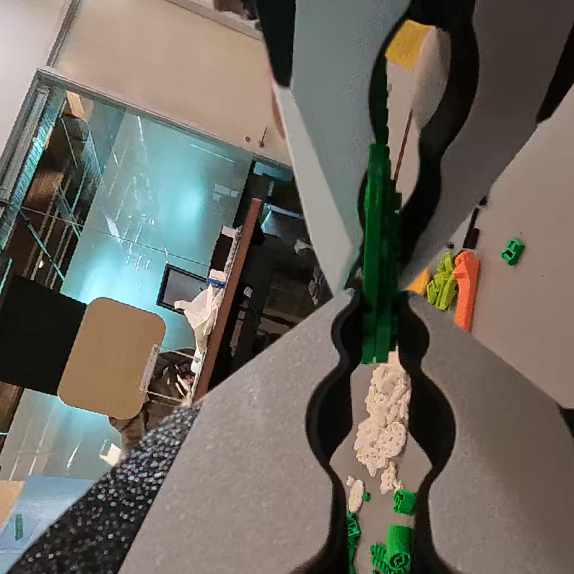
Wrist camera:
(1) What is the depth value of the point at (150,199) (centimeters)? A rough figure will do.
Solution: 446 cm
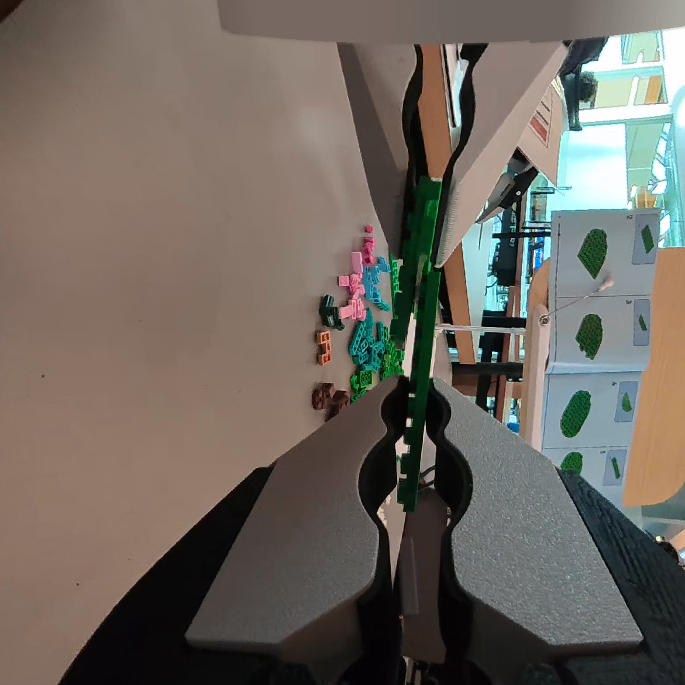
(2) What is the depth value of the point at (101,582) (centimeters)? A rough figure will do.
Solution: 19 cm
